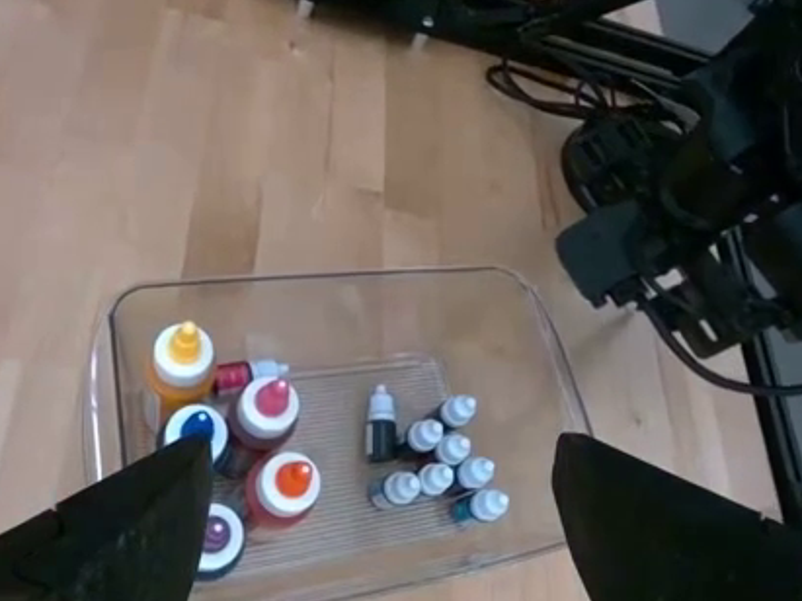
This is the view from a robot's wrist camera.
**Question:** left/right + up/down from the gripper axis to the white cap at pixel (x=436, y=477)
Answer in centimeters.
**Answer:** 5.3 centimeters right, 14.5 centimeters down.

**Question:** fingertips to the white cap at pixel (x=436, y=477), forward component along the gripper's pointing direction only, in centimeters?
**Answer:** 22.9 centimeters.

